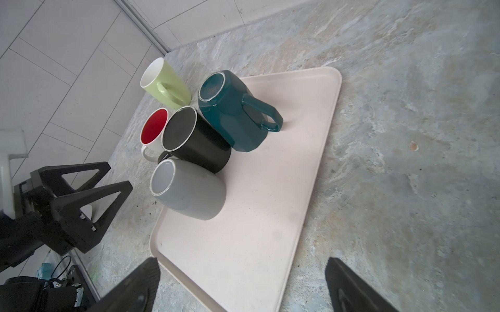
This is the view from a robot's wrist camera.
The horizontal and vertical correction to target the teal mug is 1.6 centimeters to the left and 3.6 centimeters up.
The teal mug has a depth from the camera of 25.7 centimeters.
